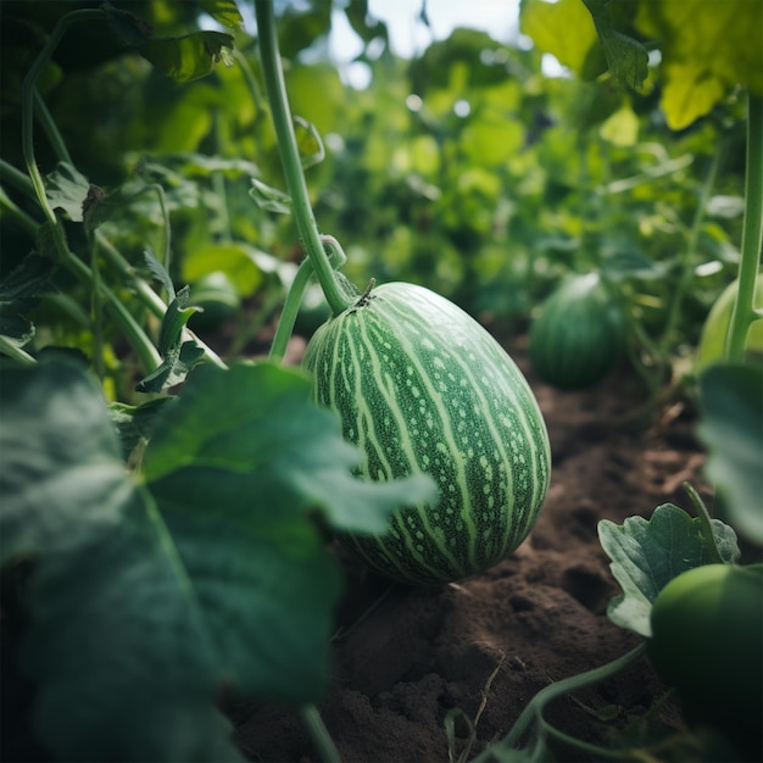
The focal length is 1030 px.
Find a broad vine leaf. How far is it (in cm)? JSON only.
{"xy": [263, 517], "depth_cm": 52.7}
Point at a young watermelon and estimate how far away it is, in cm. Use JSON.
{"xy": [434, 429], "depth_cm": 68.7}
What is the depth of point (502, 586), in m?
0.792
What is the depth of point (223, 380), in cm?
55.7
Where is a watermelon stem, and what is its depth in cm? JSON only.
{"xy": [750, 230], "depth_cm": 70.2}
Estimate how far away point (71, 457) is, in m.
0.522
